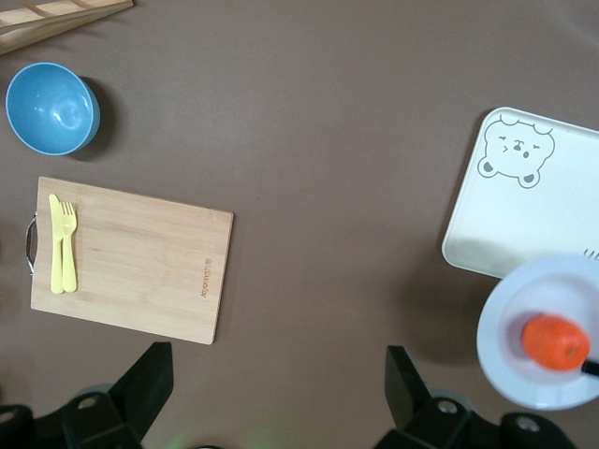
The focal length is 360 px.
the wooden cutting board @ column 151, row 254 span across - 12.9 in
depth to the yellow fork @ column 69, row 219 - 23.9 in
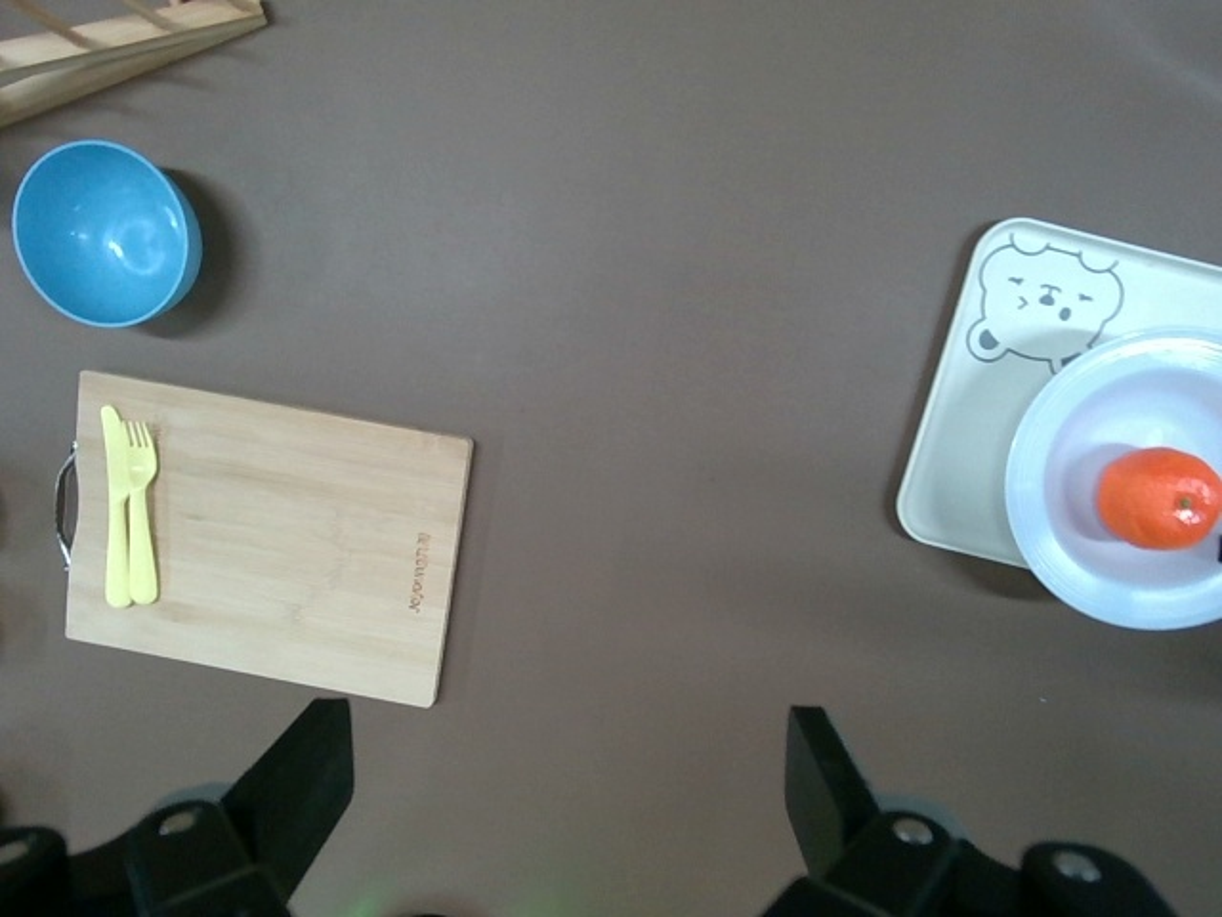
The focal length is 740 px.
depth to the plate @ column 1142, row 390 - 23.2 in
